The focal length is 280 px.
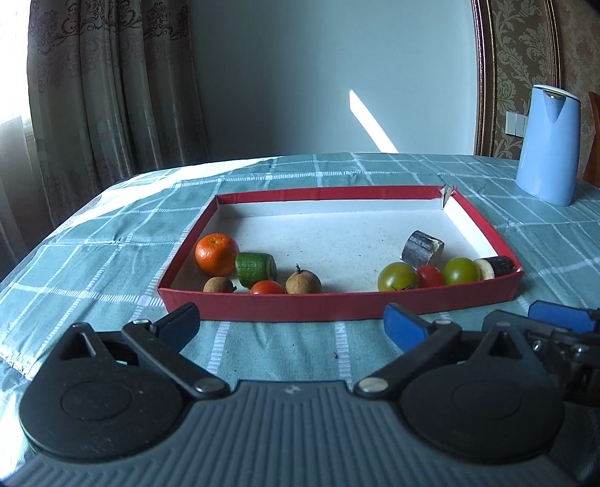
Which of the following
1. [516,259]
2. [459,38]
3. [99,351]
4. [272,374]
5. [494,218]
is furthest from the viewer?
[459,38]

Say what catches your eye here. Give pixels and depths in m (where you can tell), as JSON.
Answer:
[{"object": "curtains", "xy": [113, 94], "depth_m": 0.703}, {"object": "shallow box", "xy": [338, 307], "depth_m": 0.196}, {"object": "teal cloth", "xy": [113, 244], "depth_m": 0.339}, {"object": "pale blue kettle", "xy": [548, 144]}, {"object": "worktop", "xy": [113, 262], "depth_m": 0.298}, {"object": "orange mandarin", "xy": [216, 254], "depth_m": 0.248}]

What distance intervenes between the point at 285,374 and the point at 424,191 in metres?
0.297

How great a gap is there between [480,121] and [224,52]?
3.664 feet

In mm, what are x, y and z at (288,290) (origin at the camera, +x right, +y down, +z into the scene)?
(-3, 40, 211)

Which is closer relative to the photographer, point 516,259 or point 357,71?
point 516,259

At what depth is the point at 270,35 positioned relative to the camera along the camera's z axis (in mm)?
966

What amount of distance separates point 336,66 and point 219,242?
1031mm

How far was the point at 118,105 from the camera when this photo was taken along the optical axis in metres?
0.764

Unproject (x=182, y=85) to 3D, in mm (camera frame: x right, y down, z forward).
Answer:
(-518, -717, 1101)

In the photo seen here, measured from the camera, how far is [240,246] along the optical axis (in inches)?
12.16

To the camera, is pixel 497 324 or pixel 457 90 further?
pixel 457 90

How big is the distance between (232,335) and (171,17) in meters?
1.387

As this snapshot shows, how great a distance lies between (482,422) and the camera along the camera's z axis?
0.128ft

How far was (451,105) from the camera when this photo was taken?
2.921 ft

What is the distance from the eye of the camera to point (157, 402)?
50 millimetres

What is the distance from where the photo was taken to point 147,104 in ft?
2.808

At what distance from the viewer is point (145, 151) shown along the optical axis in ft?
3.021
